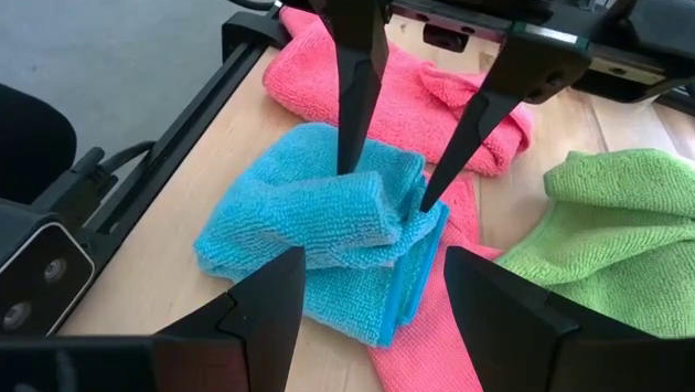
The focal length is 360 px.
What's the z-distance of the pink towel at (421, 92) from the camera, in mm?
~293 millimeters

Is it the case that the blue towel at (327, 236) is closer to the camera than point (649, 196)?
yes

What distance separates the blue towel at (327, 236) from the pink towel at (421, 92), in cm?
~19.5 centimeters

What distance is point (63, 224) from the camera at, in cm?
~13.5 centimeters

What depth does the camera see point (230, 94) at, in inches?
~10.4 inches

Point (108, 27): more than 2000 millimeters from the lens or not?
no

